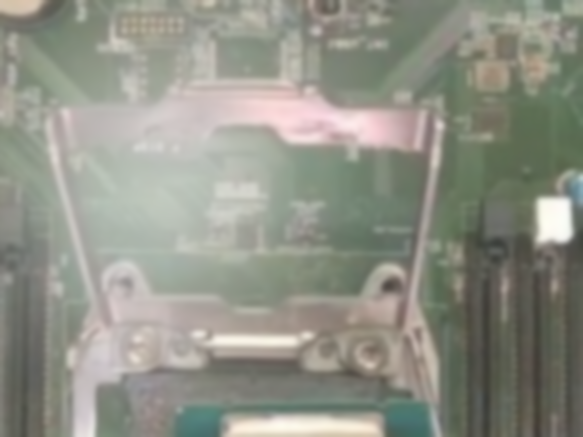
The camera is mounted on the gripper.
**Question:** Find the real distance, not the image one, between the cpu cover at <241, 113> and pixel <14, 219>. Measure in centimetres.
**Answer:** That's roughly 5.1 cm.

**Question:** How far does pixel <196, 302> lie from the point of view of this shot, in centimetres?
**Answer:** That's 18.7 cm.

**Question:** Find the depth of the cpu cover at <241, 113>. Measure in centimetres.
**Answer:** Close to 18.7 cm.

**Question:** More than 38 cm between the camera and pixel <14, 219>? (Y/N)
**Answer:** N.

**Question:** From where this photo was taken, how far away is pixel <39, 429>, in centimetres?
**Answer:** 18.7 cm.

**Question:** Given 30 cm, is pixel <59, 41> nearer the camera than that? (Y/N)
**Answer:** Y.

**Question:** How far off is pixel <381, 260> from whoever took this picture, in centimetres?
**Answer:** 18.9 cm or so.

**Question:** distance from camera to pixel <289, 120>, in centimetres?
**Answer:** Its depth is about 18.7 cm.

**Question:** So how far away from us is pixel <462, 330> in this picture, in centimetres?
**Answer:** About 18.8 cm from the camera.

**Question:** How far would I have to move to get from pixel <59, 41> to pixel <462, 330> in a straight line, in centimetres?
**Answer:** My estimate is 10.4 cm.

